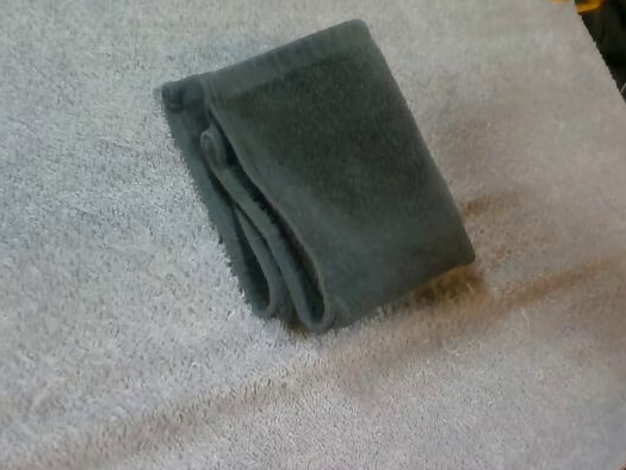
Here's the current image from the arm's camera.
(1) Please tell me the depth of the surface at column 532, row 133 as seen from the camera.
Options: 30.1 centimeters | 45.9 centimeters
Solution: 45.9 centimeters
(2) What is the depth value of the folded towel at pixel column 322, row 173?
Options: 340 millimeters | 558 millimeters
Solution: 340 millimeters
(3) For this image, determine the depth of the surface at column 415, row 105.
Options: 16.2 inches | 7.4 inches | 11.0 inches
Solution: 16.2 inches
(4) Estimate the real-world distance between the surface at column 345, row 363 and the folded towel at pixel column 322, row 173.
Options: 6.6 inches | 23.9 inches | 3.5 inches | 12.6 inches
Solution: 3.5 inches
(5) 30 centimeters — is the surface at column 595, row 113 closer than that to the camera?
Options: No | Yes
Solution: No
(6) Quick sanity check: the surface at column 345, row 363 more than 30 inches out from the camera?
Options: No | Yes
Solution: No
